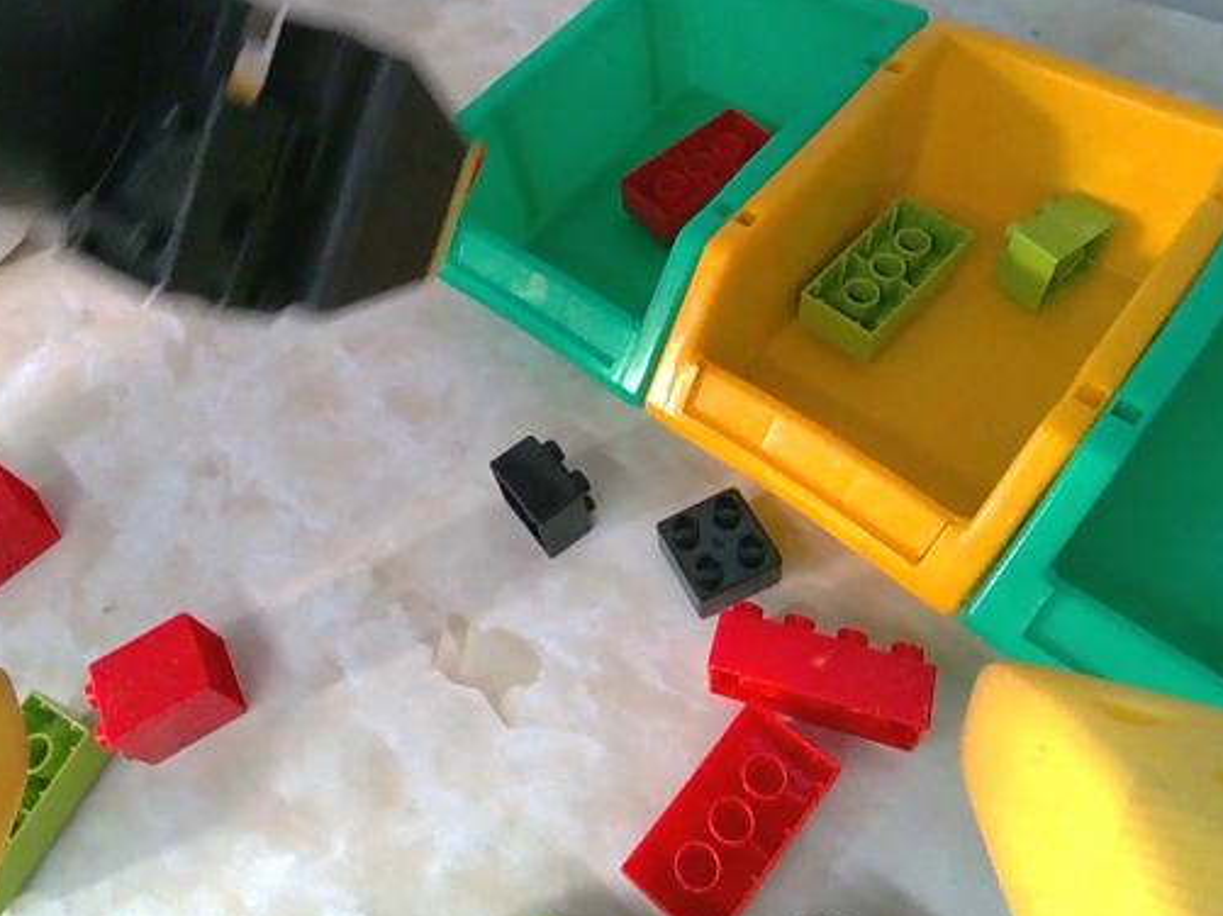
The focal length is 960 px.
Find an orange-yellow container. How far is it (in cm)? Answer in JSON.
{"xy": [919, 451], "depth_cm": 34.3}
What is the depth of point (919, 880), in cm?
27.6
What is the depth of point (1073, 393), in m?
0.265
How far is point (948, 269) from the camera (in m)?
0.364
